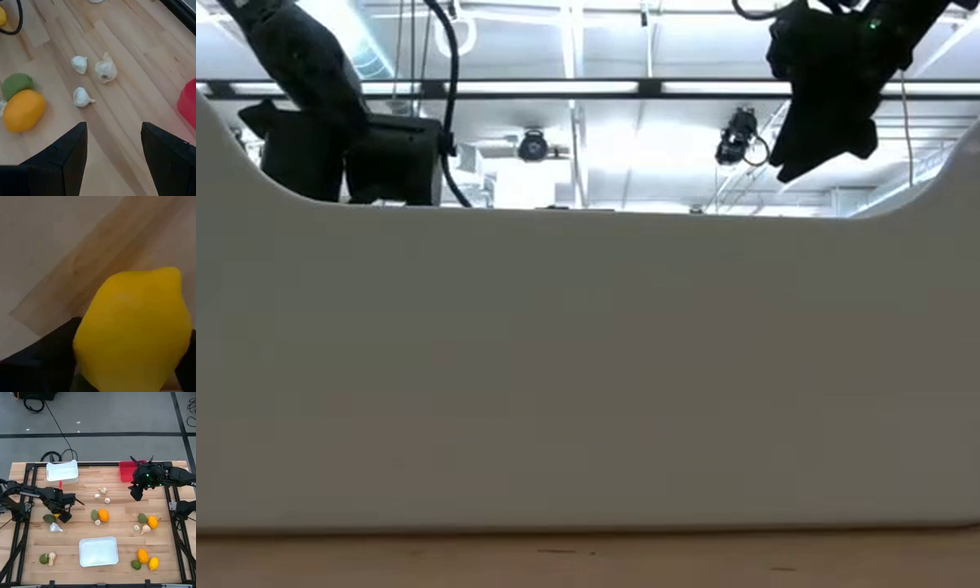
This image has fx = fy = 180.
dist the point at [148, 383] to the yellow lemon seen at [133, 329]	27mm
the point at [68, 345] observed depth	79mm
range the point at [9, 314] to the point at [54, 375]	60mm
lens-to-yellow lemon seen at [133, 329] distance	69mm
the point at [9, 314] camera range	108mm
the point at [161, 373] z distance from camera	73mm
